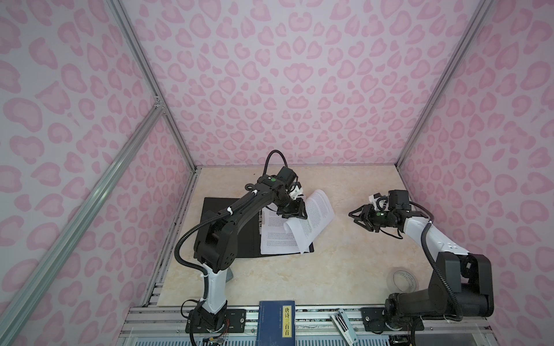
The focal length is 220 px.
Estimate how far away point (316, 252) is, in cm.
90.8
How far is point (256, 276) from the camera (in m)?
0.848
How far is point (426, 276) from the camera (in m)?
0.851
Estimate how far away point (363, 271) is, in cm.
86.4
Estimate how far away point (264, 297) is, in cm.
80.4
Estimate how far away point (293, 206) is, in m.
0.784
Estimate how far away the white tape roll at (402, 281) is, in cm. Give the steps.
Real span ~ 11.6 cm
Endpoints: (386, 281), (418, 281)
Span in the image = 418 - 386 = 32 px
Distance = focal length * real span / span in the image = 220 * 11.6 / 32 = 79.8 cm
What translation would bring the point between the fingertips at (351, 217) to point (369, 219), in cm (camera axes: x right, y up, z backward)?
3.5, 0.8, 10.0
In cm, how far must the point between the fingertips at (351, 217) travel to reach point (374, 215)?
11.3
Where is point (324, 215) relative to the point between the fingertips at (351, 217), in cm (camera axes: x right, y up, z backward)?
-9.7, -0.2, -7.1
